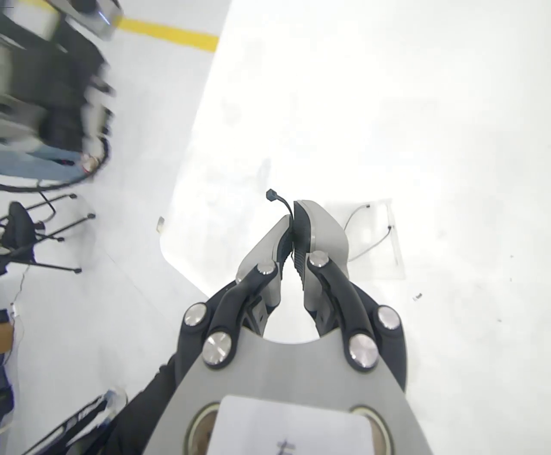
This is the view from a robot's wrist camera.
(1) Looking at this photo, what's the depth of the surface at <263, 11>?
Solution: 33.8 centimetres
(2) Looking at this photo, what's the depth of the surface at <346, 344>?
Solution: 6.0 centimetres
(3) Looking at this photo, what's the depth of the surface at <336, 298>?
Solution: 7.3 centimetres
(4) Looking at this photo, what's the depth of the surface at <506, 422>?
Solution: 21.1 centimetres
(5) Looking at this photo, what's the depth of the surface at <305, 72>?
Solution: 30.8 centimetres
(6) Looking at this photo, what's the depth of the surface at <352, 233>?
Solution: 27.9 centimetres
